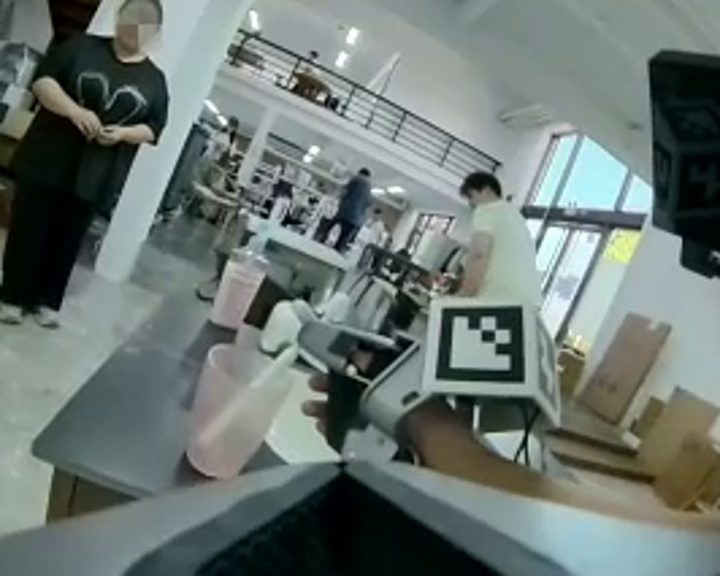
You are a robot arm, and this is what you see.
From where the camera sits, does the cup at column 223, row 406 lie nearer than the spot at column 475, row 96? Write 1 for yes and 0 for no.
1
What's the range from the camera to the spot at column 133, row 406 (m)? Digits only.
0.36
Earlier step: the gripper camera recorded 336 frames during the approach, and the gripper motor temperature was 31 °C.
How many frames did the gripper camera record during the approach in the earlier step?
336 frames
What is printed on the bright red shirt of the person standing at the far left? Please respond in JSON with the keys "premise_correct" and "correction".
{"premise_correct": false, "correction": "The shirt of the person at the far left is black, not bright red."}
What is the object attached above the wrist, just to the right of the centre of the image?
It is a white block bearing a black-and-white square fiducial marker.
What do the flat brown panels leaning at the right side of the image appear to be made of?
Apparently cardboard.
